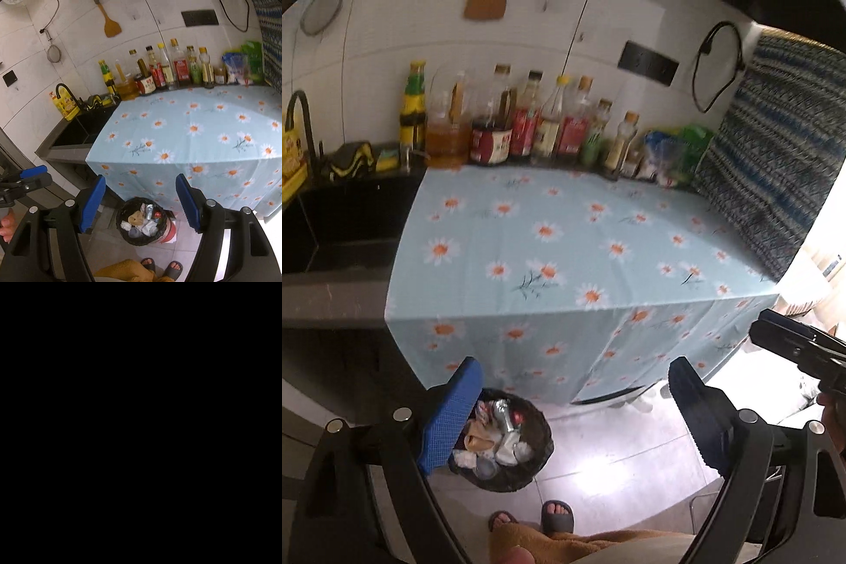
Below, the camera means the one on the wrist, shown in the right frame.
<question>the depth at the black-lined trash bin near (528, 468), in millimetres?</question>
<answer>509 mm</answer>
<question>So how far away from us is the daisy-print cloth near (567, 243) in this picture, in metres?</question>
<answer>0.465 m</answer>
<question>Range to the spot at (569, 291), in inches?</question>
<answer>15.5 in</answer>
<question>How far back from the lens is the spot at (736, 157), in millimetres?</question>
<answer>654 mm</answer>
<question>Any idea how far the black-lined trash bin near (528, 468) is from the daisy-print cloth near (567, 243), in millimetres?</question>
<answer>511 mm</answer>
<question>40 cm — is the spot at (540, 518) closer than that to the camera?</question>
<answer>no</answer>
